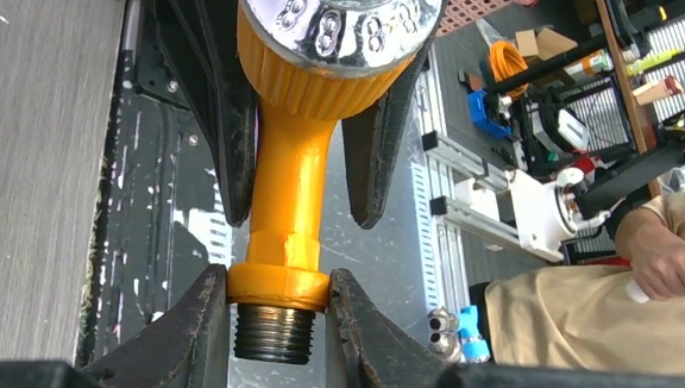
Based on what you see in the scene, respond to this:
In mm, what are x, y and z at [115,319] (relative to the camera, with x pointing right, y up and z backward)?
(-178, -99, -383)

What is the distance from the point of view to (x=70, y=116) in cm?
40.5

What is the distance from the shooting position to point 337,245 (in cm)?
61.4

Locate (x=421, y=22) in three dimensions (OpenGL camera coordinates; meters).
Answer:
(0.015, 0.034, -0.105)

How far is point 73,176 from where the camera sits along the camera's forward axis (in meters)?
0.39

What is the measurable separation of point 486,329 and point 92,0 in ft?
2.67

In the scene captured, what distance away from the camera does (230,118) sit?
131mm

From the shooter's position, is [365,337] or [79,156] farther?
[79,156]

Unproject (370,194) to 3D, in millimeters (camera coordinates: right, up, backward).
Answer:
(8, 0, -149)

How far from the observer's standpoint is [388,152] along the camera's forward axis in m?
0.15

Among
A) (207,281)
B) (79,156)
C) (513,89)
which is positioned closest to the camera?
(207,281)

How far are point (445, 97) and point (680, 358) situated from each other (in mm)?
2189

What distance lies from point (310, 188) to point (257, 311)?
34 mm

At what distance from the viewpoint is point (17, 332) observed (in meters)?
0.33

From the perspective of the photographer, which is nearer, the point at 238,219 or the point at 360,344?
the point at 360,344

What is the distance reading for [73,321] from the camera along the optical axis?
0.36m

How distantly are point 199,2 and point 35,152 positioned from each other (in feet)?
1.06

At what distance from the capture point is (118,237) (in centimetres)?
40.5

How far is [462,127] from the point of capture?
2959 mm

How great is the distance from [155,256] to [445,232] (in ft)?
1.67

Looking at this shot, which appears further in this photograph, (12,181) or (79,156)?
(79,156)

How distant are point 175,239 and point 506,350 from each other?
2.286 ft

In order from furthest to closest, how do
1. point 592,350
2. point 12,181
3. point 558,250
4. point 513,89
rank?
1. point 513,89
2. point 558,250
3. point 592,350
4. point 12,181
